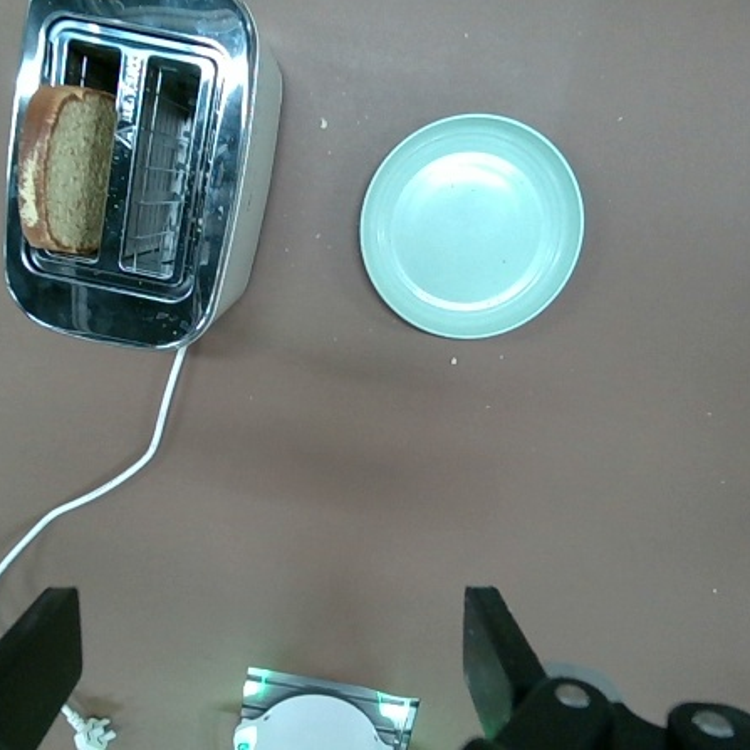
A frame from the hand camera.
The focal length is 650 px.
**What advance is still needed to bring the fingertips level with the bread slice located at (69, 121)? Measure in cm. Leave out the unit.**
24.7

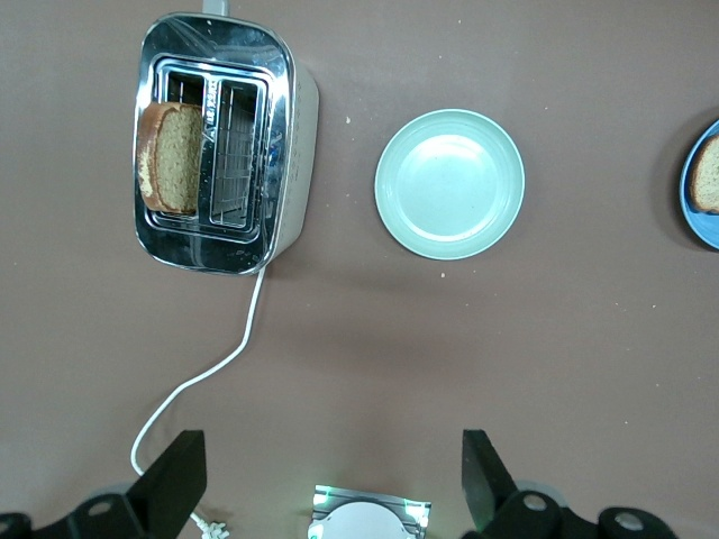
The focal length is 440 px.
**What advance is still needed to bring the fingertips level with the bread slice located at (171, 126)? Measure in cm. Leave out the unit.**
25.2

